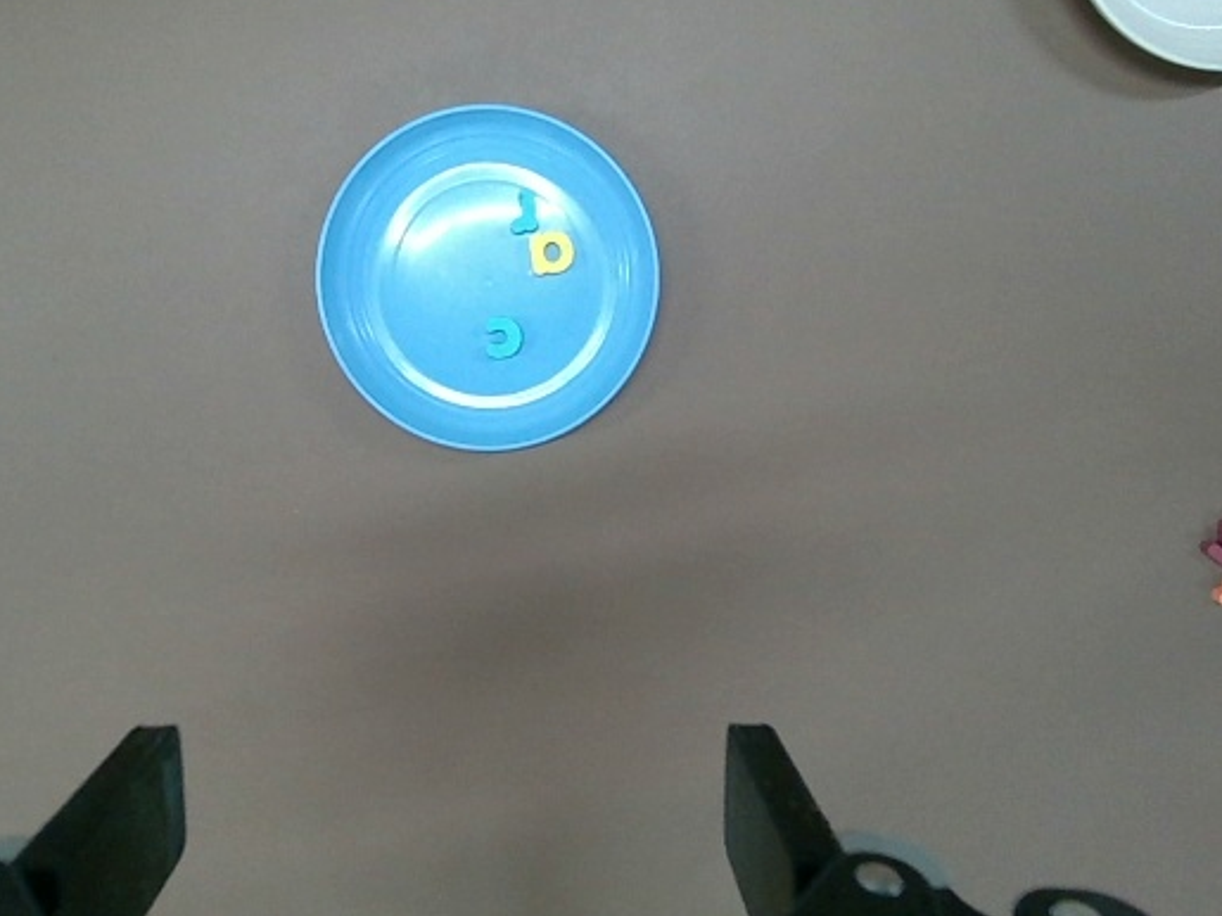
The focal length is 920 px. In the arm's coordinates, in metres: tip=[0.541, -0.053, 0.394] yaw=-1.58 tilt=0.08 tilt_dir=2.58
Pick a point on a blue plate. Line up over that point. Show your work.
Blue plate: pixel (489, 266)
Where the gripper would land: (525, 400)
Error right in the picture ≈ -0.019 m
Error up in the picture ≈ 0.080 m
Picture right, in the arm's axes = (cos(yaw), sin(yaw)) = (cos(-1.58), sin(-1.58)) = (-0.009, -1.000)
Picture up, in the arm's axes = (-sin(yaw), cos(yaw)) = (1.000, -0.009)
Move = error right × picture right + error up × picture up = -0.019 × (-0.009, -1.000) + 0.080 × (1.000, -0.009) = (0.080, 0.018) m
New position = tip + move = (0.541, -0.053) + (0.080, 0.018) = (0.621, -0.035) m
Length of the move = √(0.080² + 0.018²) = 0.082 m
Lined up before the move (within 0.02 m)? 0.082 ≥ 0.02, so no
